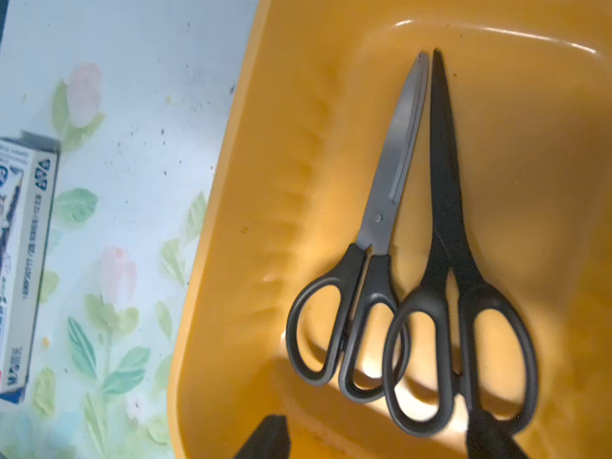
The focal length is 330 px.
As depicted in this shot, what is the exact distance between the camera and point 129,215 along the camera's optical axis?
0.872 feet

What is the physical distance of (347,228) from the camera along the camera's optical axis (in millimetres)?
184

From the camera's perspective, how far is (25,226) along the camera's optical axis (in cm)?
29.4

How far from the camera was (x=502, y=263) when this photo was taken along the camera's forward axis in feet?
0.484

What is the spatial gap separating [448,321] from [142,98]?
0.808ft

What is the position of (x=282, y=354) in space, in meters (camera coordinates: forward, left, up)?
(0.202, 0.012, -0.068)

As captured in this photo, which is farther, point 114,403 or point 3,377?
point 3,377

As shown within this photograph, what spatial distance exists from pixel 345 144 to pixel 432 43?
0.065 metres

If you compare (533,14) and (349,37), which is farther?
(349,37)

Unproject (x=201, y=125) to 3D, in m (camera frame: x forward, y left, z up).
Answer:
(0.237, 0.065, 0.063)

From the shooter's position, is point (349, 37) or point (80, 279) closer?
point (349, 37)

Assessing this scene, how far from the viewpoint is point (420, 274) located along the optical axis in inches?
6.52

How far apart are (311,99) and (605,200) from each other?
143 millimetres

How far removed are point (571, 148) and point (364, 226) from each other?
104 mm

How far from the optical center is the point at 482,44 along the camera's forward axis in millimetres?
152

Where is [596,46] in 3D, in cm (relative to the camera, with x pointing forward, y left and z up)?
(12.9, -12.9, 7.6)

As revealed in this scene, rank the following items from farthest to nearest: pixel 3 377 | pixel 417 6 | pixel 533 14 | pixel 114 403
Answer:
pixel 3 377, pixel 114 403, pixel 417 6, pixel 533 14

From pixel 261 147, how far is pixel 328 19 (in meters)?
0.063

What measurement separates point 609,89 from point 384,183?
0.108 meters

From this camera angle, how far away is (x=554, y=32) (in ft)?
0.447

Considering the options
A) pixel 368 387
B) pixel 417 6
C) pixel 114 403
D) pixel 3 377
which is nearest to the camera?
pixel 417 6

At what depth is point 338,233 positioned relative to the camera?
186mm

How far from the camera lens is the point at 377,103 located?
0.176m
